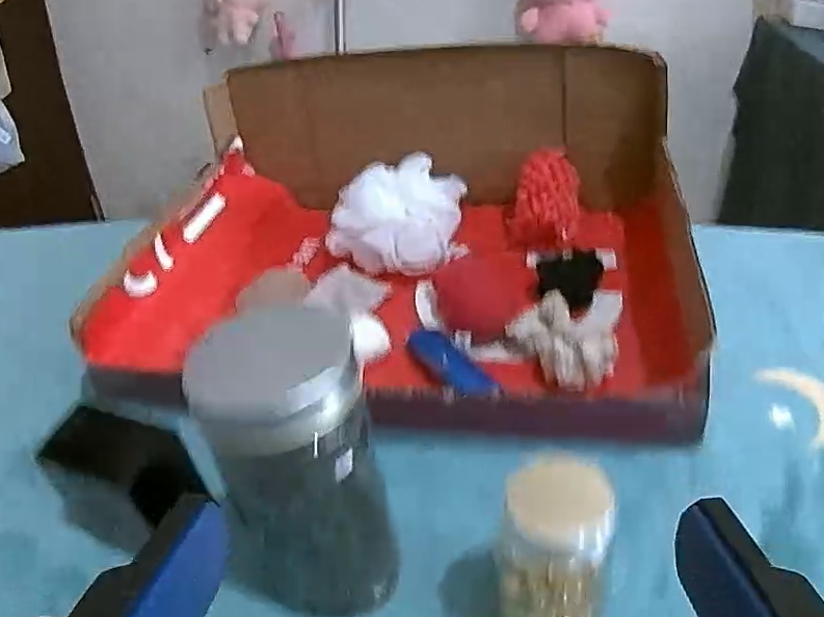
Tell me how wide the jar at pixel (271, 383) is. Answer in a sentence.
It measures about 2.0 inches.
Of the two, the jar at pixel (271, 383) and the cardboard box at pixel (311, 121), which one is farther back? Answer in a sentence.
It would be the cardboard box.
